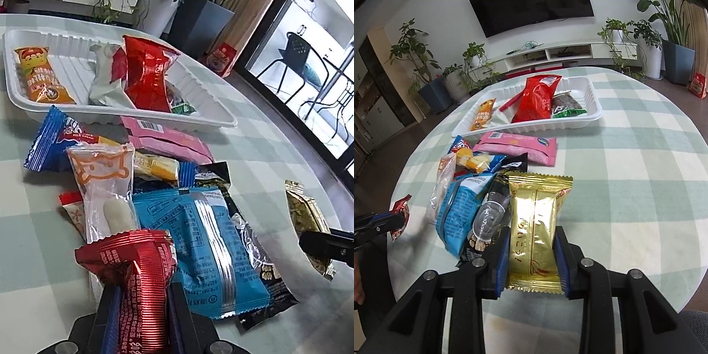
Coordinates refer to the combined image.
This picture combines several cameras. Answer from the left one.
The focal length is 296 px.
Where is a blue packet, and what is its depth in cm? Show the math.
Position in the image: (199, 246)
Edge pixels: (171, 189), (232, 315)
Apparent span = √((232 - 171)² + (315 - 189)²) = 140 px
True span ≈ 10.1 cm
Depth = focal length · true span / apparent span = 296 · 10.1 / 140 = 21.4 cm
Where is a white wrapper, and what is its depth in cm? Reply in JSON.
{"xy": [103, 80], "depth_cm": 29.6}
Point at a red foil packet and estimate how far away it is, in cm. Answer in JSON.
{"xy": [139, 293], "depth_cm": 11.1}
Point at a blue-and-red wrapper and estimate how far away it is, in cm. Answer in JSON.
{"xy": [56, 141], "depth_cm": 21.9}
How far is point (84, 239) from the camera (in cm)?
20.4
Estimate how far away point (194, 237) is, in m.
0.199
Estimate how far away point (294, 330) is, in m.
0.226
